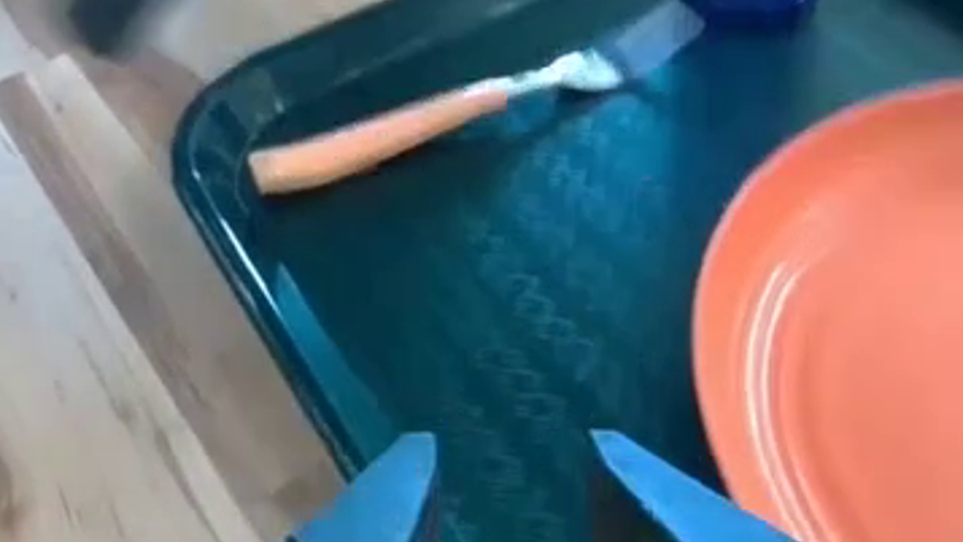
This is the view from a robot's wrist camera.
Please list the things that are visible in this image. Tray, orange-handled utensil, orange plate, dark blue object, blue gripper fingertips, wooden surface
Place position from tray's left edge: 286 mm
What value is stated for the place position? 286 mm
am I lined up on the fork at (397, 128) to within 4.8 centimetres
(yes/no) yes
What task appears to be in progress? The gripper appears to be handling or arranging tableware on a tray.
How much more must the gripper move forward for its fingers to be level with the fork at (397, 128)? Round it. Say it as you would aloud. twenty-seven centimetres
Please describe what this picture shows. A gripper with blue fingertips is held above a dark teal tray on a wooden surface, with an orange-handled utensil and an orange plate on the tray.
